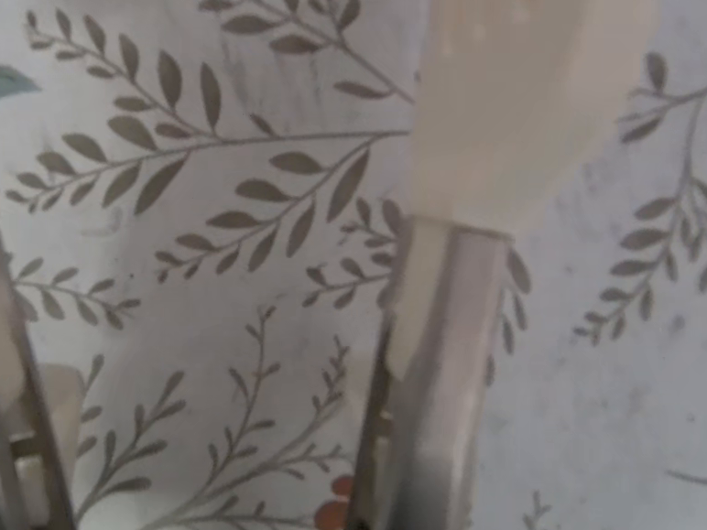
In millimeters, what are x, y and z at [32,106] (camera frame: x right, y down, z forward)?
(-56, -26, 98)

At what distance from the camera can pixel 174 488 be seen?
4.20 inches

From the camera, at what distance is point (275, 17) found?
102mm

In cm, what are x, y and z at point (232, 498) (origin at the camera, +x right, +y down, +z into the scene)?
(-2.2, 3.8, 10.8)

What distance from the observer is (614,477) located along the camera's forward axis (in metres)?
0.116

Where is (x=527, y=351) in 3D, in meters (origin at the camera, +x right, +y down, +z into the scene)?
(0.027, 0.013, 0.112)

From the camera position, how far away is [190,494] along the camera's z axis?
107 millimetres

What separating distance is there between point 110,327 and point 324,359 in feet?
0.124

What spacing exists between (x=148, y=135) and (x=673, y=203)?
0.087m

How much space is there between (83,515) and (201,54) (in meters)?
0.080

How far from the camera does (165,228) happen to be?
103 mm

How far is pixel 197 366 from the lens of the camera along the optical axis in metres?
0.105

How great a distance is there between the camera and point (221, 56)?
0.101m

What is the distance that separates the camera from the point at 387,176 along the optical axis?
0.350ft

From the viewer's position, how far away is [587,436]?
0.115m

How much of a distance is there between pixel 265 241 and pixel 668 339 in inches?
2.65

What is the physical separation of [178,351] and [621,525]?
7.9 centimetres
